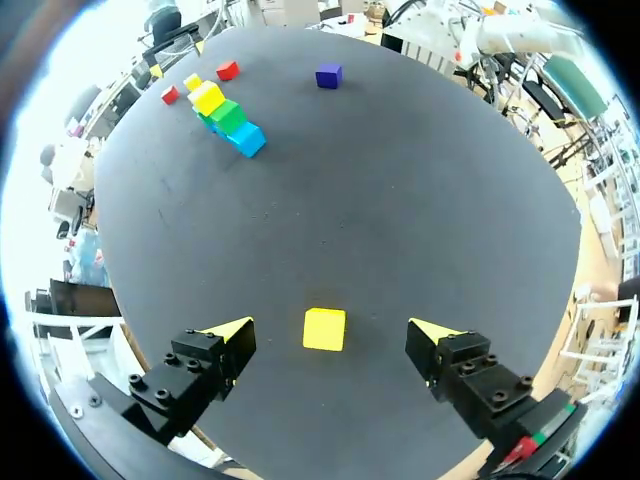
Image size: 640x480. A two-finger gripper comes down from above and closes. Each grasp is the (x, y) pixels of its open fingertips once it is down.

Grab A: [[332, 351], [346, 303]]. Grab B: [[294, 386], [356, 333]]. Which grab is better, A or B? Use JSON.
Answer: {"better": "A", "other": "slips"}

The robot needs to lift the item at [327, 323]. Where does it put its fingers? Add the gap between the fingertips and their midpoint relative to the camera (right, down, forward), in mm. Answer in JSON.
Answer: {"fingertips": [[296, 322], [356, 330]], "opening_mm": 53, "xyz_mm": [-3, 73, 177]}

